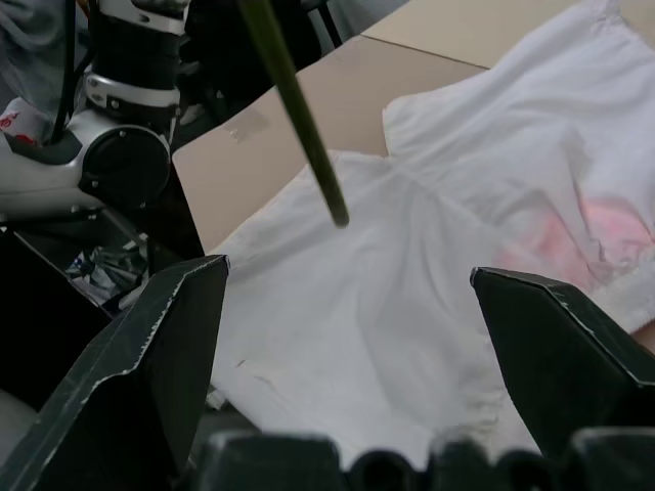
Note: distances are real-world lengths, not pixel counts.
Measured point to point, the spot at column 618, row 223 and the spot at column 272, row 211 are 30.6cm apart.
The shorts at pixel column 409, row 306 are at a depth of 28.4cm.
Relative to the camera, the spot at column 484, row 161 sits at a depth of 32.6cm.
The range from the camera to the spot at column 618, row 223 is 24.4cm.
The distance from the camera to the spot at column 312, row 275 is 34.8cm.
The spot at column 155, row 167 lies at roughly 29.8cm from the camera.
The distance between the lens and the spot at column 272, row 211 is 43.9cm.
